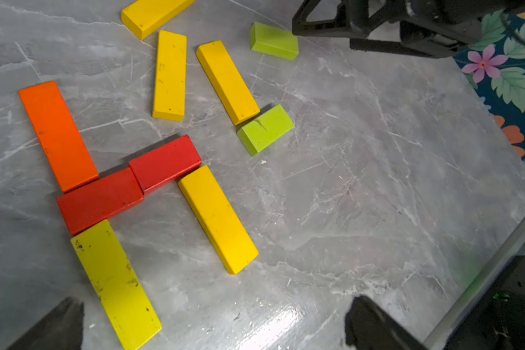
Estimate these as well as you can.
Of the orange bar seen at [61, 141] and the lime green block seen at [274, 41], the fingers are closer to the orange bar.
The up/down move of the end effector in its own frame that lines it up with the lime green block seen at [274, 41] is 5.1 cm up.
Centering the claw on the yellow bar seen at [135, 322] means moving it 6.4 cm left and 10.7 cm down.
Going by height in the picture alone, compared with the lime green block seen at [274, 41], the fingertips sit lower.
